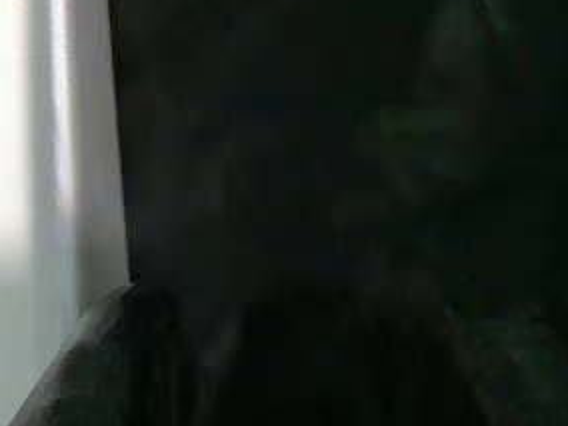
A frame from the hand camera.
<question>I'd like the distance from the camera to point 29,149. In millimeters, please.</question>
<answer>From the lens, point 29,149 is about 145 mm away.</answer>
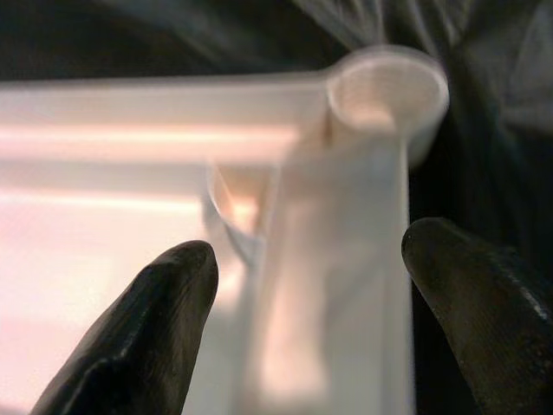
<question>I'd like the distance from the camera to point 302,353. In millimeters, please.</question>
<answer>From the lens, point 302,353 is about 147 mm away.</answer>
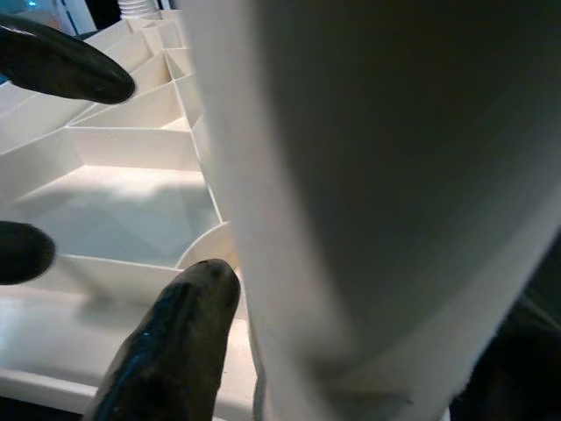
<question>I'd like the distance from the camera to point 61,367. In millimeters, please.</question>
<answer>From the lens, point 61,367 is about 148 mm away.</answer>
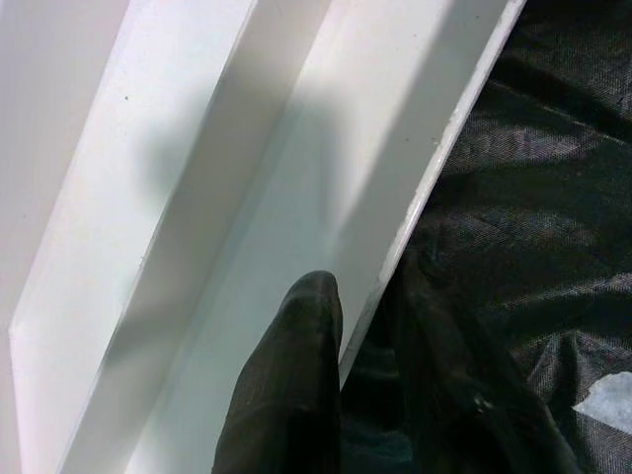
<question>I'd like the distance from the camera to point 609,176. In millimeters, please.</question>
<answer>From the lens, point 609,176 is about 116 mm away.</answer>
